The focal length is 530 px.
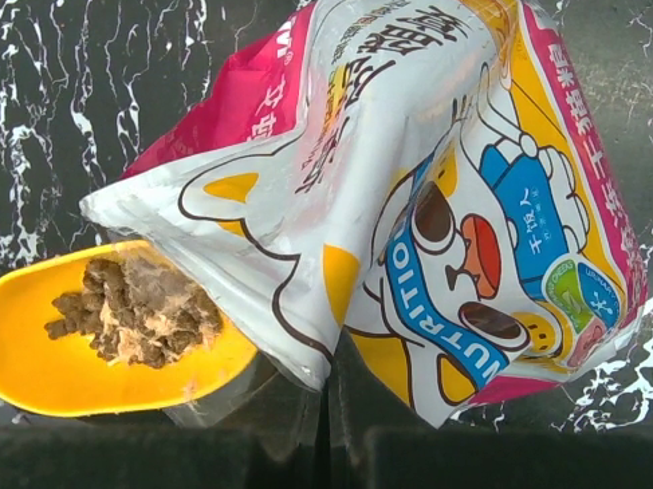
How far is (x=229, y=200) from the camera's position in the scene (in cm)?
13.7

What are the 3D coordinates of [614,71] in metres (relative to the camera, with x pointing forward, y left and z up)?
(0.357, -0.196, 0.117)

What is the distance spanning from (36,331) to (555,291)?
19.5 centimetres

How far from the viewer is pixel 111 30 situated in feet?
1.57

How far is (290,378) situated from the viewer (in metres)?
0.10

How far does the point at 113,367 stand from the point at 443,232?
0.14 metres

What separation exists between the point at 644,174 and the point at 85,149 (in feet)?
1.58

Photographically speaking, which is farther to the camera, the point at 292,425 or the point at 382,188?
the point at 382,188

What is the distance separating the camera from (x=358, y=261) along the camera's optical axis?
0.385 ft

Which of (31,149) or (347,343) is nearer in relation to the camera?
(347,343)

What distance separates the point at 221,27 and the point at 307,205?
369mm

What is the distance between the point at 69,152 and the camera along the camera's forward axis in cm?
52.3

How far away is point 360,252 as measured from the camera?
118mm

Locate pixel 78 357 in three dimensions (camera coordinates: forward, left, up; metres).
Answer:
(0.208, 0.099, -0.045)

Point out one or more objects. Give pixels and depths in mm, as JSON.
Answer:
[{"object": "bag", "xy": [440, 197], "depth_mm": 156}]

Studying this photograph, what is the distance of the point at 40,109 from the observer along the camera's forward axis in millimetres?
524

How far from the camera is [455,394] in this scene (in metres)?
0.15
